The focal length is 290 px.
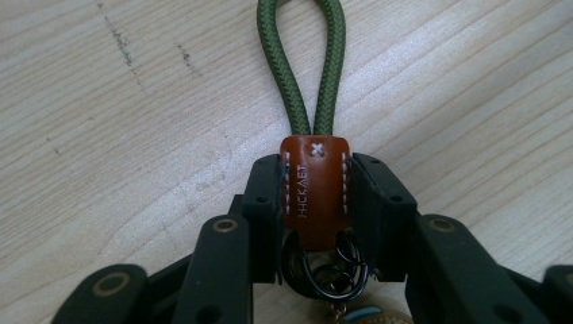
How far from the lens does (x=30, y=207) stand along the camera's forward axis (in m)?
0.113

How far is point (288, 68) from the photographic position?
10.3 cm

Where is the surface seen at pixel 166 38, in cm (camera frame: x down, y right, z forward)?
(-4.9, -4.7, 11.7)

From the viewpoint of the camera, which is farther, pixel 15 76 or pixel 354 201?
pixel 15 76

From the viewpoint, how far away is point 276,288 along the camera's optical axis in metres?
0.110

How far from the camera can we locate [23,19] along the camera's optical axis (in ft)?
0.389

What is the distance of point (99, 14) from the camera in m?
0.118

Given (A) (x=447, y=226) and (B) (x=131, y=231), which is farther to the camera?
(B) (x=131, y=231)

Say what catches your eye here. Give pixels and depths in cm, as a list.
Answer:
- keychain (314, 193): 8.5 cm

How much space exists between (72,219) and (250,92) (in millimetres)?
85

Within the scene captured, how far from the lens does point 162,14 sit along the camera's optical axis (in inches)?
4.62

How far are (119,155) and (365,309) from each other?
10.6cm

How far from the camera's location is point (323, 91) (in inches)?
3.81

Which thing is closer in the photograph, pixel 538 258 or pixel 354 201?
pixel 354 201

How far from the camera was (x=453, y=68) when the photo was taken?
0.372 feet

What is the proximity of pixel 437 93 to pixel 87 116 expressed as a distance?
0.452ft

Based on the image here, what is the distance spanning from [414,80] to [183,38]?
93 millimetres

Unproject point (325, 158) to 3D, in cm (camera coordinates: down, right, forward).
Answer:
(-0.1, 1.2, 8.5)
